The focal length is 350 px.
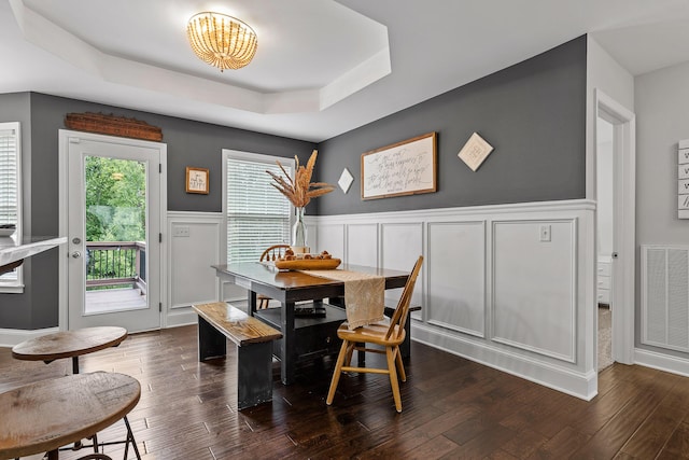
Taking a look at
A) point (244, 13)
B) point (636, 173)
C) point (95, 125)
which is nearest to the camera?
point (244, 13)

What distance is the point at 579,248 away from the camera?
7.89 feet

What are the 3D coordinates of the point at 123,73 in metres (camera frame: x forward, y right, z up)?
(3.16, -2.00, 1.41)

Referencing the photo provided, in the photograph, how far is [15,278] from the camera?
131 inches

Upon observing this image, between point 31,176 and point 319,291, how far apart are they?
3179 mm

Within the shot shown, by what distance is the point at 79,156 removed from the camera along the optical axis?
3527 millimetres

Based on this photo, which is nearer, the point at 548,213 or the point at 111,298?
the point at 548,213

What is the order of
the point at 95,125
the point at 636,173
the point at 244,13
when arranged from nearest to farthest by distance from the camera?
1. the point at 244,13
2. the point at 636,173
3. the point at 95,125

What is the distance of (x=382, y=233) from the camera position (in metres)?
4.02

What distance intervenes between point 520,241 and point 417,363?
51.0 inches

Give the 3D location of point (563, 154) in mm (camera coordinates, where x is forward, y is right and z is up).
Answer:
(2498, 1568, 539)

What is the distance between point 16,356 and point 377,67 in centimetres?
306

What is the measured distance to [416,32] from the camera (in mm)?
2414

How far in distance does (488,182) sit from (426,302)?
130 centimetres

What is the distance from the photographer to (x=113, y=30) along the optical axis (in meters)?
2.67

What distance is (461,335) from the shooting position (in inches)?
124

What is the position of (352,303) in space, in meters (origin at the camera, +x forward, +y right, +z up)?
(2.23, 0.05, -0.47)

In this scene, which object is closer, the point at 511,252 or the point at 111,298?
the point at 511,252

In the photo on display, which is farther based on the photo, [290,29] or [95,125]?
[95,125]

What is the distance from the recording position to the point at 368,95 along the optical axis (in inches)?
135

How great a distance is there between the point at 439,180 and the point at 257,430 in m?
2.60

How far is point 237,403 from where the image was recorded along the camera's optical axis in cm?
220

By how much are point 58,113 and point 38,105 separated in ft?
0.53
